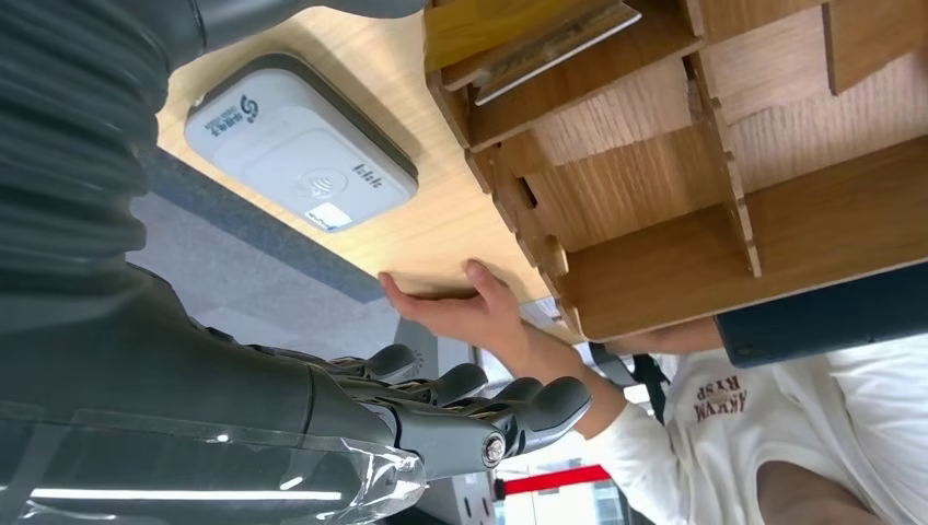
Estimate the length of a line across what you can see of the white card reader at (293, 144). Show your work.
Real span ~ 12.4 cm
Endpoints: (223, 82), (372, 216)
Span in the image = sqrt((372 - 223)**2 + (216 - 82)**2) = 200 px
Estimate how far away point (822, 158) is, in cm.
24.4
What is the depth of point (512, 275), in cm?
49.3
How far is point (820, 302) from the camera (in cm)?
42.6
